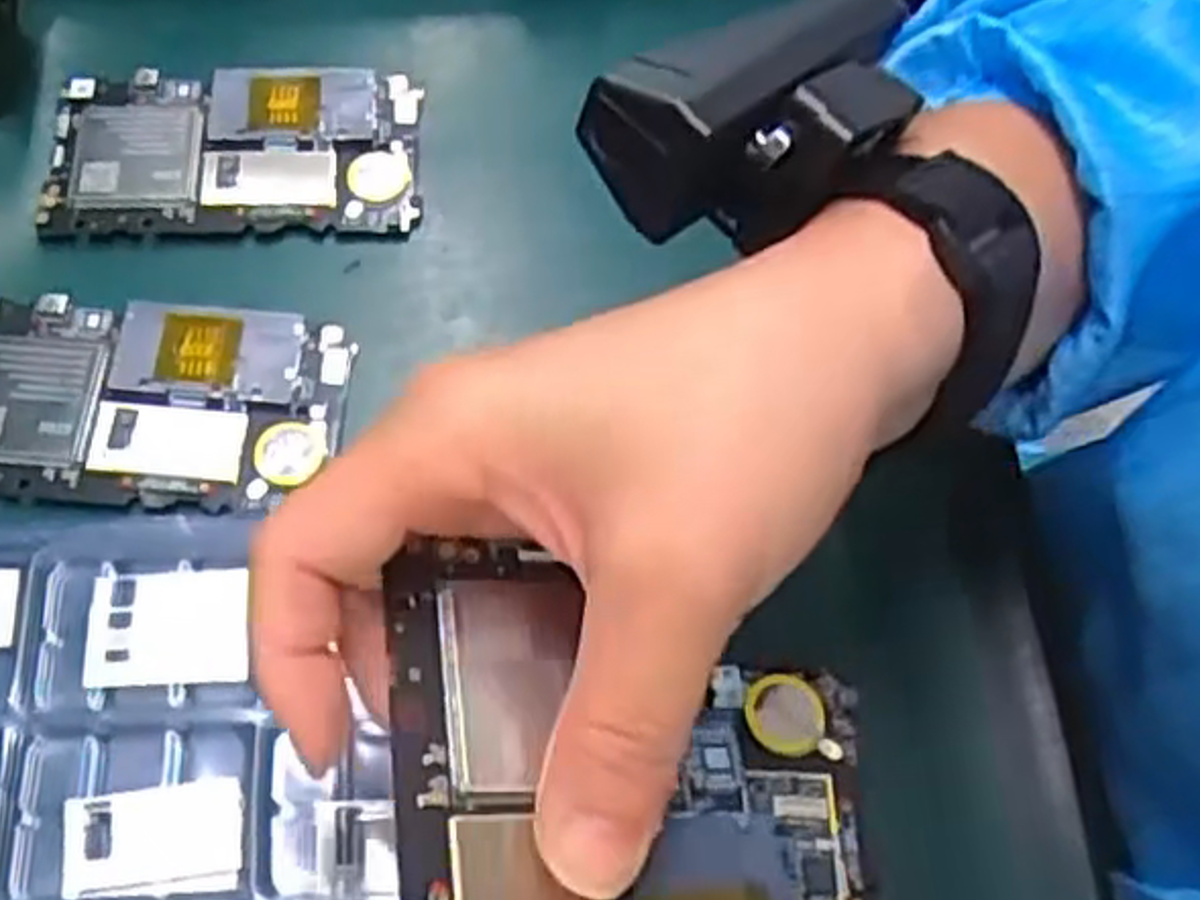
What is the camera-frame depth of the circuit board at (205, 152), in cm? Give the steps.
Edge pixels: (50, 155), (419, 155)
Actual size parallel to the image plane ≈ 12.4 cm
Size in pixels = 419 - 50 = 369 px
Focal length ≈ 1250 px
Distance from the camera = focal length · actual size / size in pixels = 1250 · 12.4 / 369 = 42.0 cm
